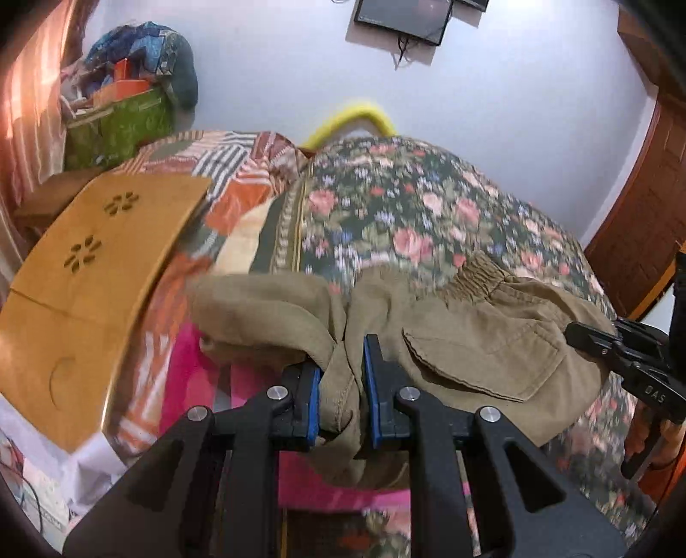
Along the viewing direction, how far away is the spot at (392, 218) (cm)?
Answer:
Somewhere near 37.0 cm.
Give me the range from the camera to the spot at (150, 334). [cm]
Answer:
Close to 25.8 cm.
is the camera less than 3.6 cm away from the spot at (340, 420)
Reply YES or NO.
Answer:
NO
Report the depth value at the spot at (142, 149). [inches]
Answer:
It's roughly 21.4 in from the lens.
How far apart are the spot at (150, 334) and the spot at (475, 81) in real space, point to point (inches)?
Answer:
It comes to 60.6 in.
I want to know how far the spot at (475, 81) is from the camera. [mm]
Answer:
It's roughly 927 mm from the lens.
